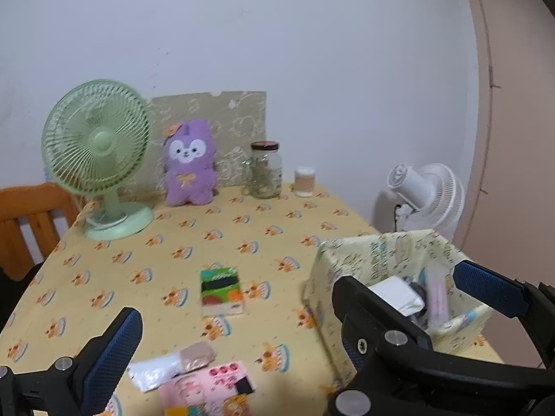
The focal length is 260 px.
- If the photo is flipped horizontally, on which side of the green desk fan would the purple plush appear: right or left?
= left
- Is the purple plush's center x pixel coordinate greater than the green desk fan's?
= yes
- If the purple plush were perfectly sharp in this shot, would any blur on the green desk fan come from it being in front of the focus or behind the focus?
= in front of the focus
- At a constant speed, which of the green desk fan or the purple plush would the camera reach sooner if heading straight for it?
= the green desk fan
